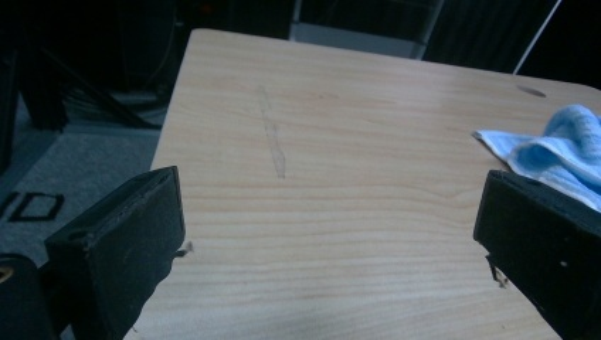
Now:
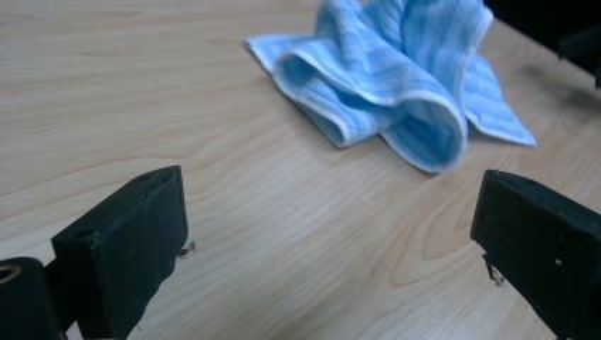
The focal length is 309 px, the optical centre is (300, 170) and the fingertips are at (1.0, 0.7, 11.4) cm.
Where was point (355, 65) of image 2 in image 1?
[599, 161]
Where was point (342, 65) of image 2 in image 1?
[583, 160]
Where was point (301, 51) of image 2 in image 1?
[545, 142]
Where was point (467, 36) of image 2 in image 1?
out of view
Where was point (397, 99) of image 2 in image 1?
out of view
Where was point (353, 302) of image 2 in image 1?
out of view
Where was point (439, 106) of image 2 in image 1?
out of view
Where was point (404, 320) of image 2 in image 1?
out of view
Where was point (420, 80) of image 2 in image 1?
out of view
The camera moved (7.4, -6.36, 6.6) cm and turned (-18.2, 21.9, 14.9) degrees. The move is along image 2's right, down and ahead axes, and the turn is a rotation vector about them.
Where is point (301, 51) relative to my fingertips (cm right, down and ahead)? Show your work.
Match in image 1: (545, 142)
Lens distortion: small
Corrected for the turn = (545, 142) rotated by (18.2, -21.9, -14.9) degrees = (381, 8)
Disparity in x = 381 - 301 = 80 px
Pixels from centre = 381 - 300 = 81 px
Depth = (focal length * move right - pixels from centre * move ahead) / disparity = (309 * 7.4 - 81 * 6.6) / 80 = (2286.6 - 534.6) / 80 = 1752 / 80 = 21.9 cm
Right of the camera = (x - centre x) * depth / focal length = (301 - 300) * 21.9 / 309 = 0.1 cm
Down from the camera = (y - centre y) * depth / focal length = (51 - 170) * 21.9 / 309 = -8.4 cm
Offset = (right, down, depth) - fingertips = (0.1, -8.4, 21.9) - (1.0, 0.7, 11.4) = (-0.9, -9.1, 10.5) cm
Between the fingers? no
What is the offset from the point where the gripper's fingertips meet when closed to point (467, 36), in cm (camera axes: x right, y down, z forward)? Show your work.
Match in image 1: out of view, so can't triangulate
Estimated depth ~ 21.4 cm
Right of the camera ~ 11.7 cm
Down from the camera ~ -9.4 cm
Offset = (right, down, depth) - fingertips = (11.7, -9.4, 21.4) - (1.0, 0.7, 11.4) = (10.7, -10.1, 10.0) cm
Between the fingers? no
